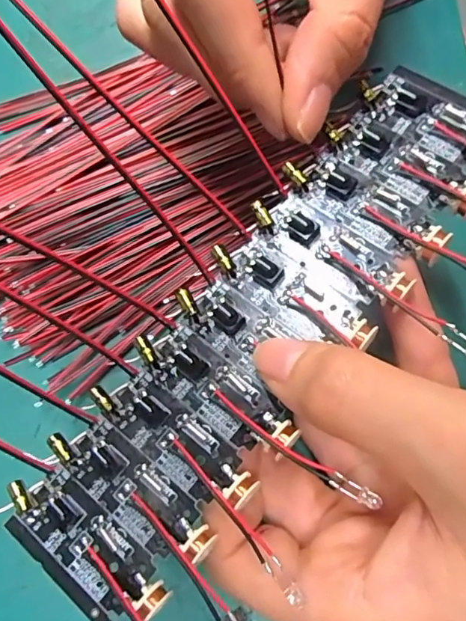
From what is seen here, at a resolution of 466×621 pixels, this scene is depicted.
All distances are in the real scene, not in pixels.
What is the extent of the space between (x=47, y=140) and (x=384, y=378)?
0.555ft

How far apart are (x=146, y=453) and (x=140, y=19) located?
0.383 feet

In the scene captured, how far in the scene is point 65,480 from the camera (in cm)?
12.5

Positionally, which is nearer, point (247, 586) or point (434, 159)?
point (247, 586)

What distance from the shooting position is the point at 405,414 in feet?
0.297

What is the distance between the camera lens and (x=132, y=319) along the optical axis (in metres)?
0.187

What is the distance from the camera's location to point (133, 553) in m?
0.115

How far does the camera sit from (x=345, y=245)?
0.442 feet

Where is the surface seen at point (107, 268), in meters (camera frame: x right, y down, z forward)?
(-0.046, -0.015, 0.189)

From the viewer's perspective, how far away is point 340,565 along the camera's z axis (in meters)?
0.104

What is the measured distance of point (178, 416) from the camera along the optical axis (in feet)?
0.413

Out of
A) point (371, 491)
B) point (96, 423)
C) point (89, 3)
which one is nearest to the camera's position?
point (371, 491)

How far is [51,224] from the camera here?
0.189 m

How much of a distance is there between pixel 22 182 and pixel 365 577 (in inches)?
7.04

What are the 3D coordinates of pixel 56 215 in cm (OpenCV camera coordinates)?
(-6.4, -3.4, 19.0)

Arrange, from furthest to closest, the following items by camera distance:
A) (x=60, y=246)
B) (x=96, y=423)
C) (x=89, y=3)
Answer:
(x=89, y=3) → (x=60, y=246) → (x=96, y=423)

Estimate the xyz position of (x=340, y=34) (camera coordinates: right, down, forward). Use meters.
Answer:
(0.026, -0.066, 0.128)

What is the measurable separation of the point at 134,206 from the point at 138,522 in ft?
0.385

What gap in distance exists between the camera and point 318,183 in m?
0.143

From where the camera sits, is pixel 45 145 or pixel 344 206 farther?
pixel 45 145

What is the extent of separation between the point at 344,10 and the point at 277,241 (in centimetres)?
5.6
